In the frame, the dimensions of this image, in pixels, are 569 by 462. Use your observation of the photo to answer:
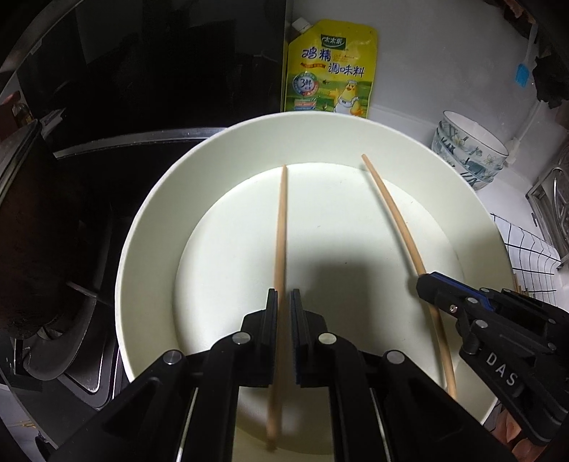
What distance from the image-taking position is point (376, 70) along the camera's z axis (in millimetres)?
245

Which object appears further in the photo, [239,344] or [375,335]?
[375,335]

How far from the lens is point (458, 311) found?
0.09 m

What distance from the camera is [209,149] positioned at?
0.510 ft

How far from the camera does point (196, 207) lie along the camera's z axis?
0.17 m

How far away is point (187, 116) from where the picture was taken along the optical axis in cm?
26.1

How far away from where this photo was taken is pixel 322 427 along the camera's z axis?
0.334 ft

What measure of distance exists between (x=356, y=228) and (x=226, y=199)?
0.387 feet

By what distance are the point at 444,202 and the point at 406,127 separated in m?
0.20

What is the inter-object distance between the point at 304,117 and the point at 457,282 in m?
0.18

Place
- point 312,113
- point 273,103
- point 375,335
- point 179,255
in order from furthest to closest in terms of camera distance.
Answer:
point 273,103 → point 312,113 → point 179,255 → point 375,335

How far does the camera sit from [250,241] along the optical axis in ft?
0.57

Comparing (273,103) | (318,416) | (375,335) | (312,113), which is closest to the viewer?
(318,416)

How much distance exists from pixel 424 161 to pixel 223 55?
24.6 centimetres

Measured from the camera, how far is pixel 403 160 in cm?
19.5

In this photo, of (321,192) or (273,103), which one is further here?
(273,103)

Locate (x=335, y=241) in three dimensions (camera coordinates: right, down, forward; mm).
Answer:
(41, 8, 177)

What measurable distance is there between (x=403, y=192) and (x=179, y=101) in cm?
30.4

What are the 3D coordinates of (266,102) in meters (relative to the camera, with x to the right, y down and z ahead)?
(-0.023, -0.162, 0.244)

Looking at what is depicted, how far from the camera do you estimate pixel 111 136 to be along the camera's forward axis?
0.28m

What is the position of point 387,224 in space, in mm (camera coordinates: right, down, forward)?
(96, -6, 191)

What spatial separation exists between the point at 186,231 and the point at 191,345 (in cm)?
8.7

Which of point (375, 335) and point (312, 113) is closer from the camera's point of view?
point (375, 335)
